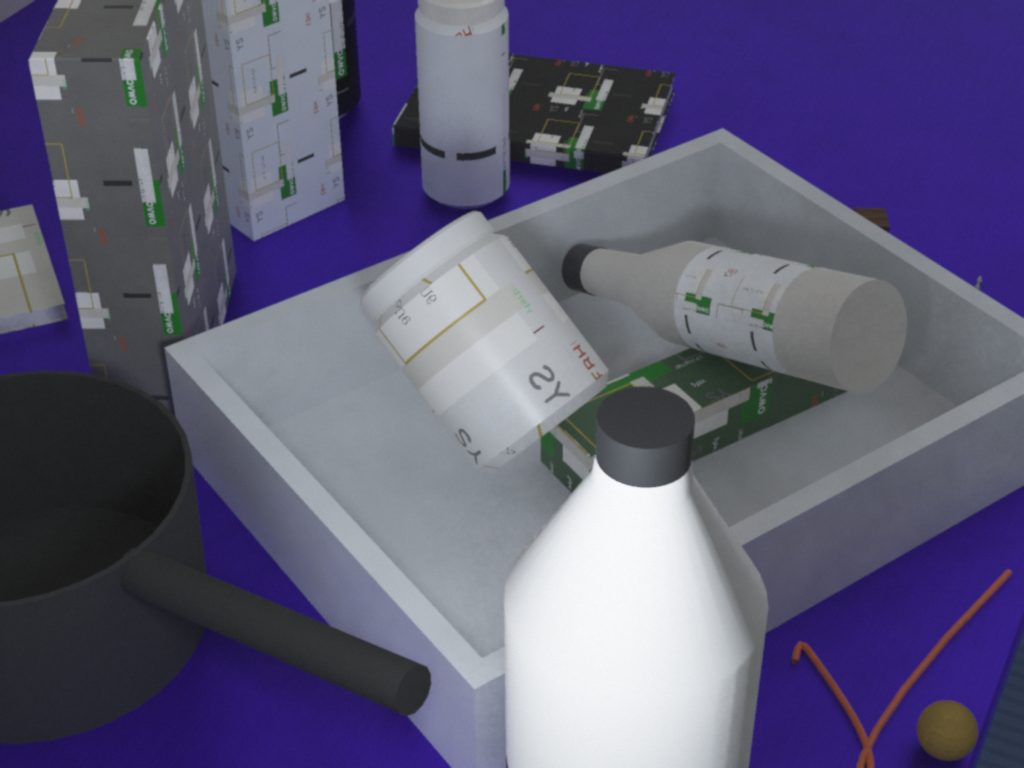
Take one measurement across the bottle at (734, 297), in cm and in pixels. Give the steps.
Physical size ≈ 5.9 cm
Opposite edges: (722, 356), (744, 251)
Size in the image = √((744 − 722)² + (356 − 251)²) = 107 px
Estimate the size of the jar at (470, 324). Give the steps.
Physical size ≈ 11.3 cm
Opposite edges: (413, 249), (549, 429)
Size in the image = √((549 − 413)² + (429 − 249)²) = 226 px
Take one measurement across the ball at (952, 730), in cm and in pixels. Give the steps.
Physical size ≈ 2.7 cm
Opposite edges: (917, 730), (977, 730)
Size in the image = 977 − 917 = 60 px
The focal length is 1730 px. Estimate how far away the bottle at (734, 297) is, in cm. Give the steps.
Depth = focal length × physical size / size in the image = 1730 × 5.9 / 107 = 95.4 cm
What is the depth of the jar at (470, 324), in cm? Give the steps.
Depth = focal length × physical size / size in the image = 1730 × 11.3 / 226 = 86.5 cm
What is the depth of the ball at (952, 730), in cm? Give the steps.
Depth = focal length × physical size / size in the image = 1730 × 2.7 / 60 = 77.8 cm
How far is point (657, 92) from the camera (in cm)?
128.2
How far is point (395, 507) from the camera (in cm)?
95.1
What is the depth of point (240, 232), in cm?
116.8
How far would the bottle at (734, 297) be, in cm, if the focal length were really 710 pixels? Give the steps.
Depth = focal length × physical size / size in the image = 710 × 5.9 / 107 = 39.1 cm
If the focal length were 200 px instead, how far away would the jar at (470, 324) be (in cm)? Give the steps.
Depth = focal length × physical size / size in the image = 200 × 11.3 / 226 = 10.0 cm
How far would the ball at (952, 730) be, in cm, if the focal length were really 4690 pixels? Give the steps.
Depth = focal length × physical size / size in the image = 4690 × 2.7 / 60 = 211.1 cm
